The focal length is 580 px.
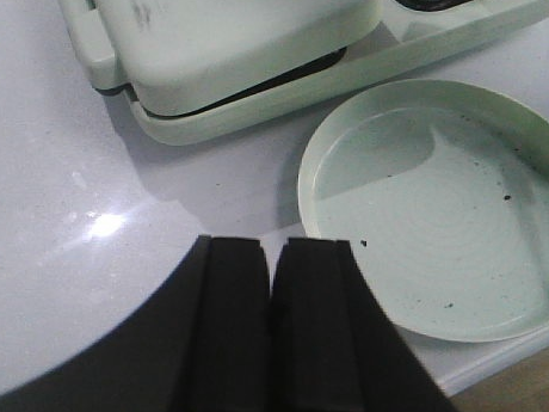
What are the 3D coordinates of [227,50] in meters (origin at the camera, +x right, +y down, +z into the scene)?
(-0.027, -0.087, 0.323)

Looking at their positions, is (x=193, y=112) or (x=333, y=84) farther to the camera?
(x=333, y=84)

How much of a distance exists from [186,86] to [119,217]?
0.109 m

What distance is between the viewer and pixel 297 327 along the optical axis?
3.41 inches

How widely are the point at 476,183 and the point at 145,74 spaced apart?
0.731 feet

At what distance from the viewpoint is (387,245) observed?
0.367 meters

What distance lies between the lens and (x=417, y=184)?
387 mm

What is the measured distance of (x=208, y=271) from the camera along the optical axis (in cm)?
10.2

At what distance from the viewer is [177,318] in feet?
0.281

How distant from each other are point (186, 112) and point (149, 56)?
0.042m

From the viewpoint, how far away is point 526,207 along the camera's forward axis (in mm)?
377

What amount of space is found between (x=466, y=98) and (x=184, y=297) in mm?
363

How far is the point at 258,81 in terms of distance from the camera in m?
0.347

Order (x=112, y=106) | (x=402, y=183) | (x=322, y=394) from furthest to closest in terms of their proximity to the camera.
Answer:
(x=112, y=106) → (x=402, y=183) → (x=322, y=394)

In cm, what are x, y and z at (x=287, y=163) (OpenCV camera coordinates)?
(0.9, -3.0, 40.3)

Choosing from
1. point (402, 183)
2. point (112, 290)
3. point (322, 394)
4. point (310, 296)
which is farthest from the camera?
point (402, 183)

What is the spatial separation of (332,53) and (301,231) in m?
0.116

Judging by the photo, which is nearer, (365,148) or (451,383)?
(451,383)

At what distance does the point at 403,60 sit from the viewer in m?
0.390

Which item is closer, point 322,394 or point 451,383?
point 322,394

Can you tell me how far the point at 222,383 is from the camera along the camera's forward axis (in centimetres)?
7.8

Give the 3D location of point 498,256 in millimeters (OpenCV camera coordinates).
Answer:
(136, 30, 362)

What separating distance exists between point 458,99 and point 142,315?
14.54 inches
